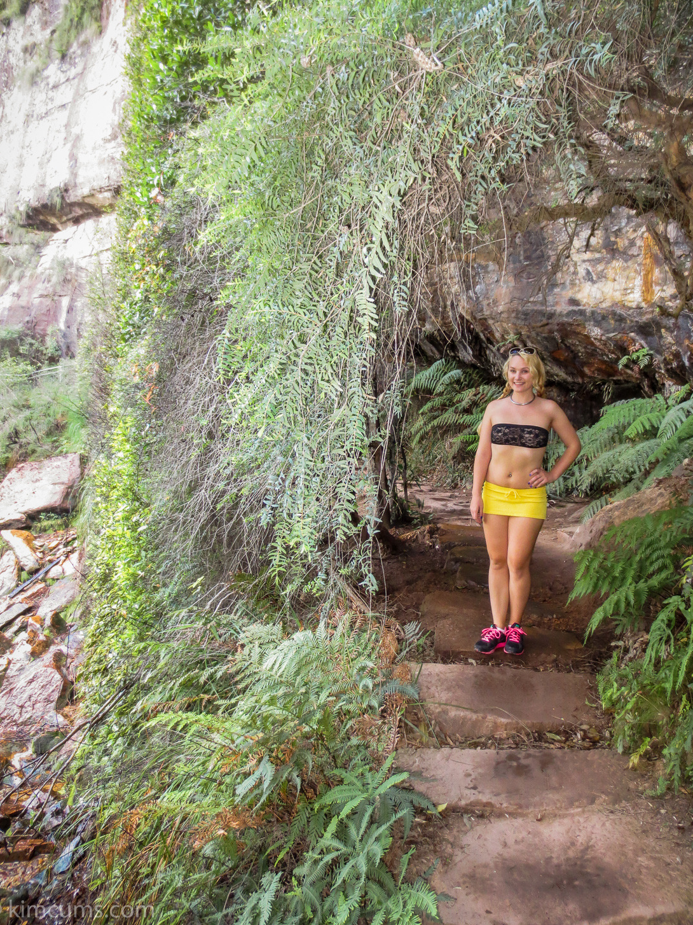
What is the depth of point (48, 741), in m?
4.816
